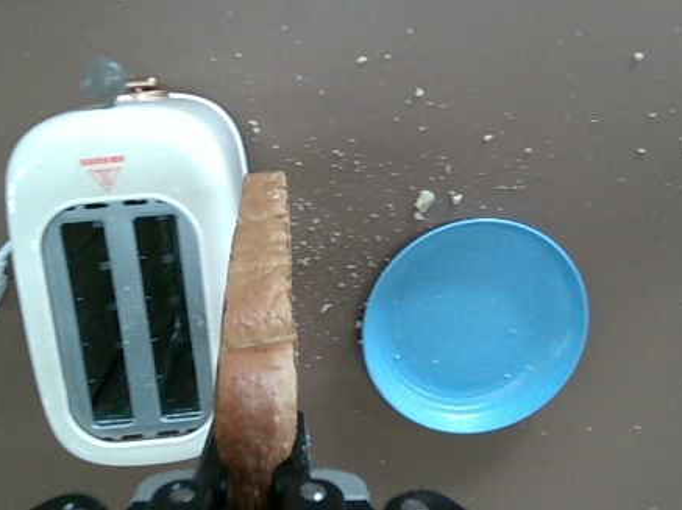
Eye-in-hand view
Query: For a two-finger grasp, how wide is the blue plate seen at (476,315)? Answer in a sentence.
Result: It's about 19.4 centimeters across.
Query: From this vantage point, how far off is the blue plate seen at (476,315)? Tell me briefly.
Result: Around 53.5 centimeters.
